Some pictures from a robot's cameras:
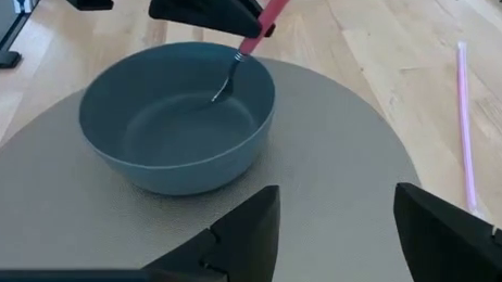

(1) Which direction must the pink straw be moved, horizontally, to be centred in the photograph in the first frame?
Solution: left
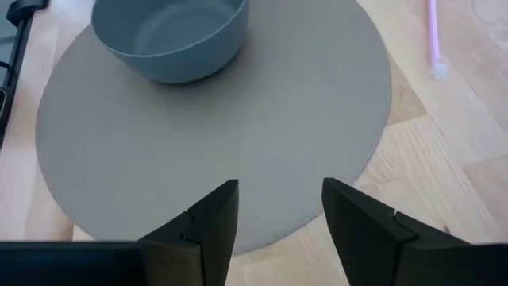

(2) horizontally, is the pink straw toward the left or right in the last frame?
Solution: right
